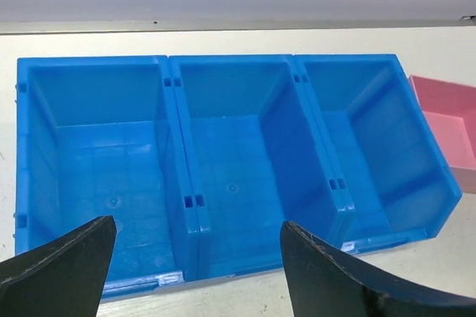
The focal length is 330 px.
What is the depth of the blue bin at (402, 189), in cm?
41.6
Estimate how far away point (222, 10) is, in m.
0.559
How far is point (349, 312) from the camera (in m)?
0.077
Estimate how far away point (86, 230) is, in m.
0.122
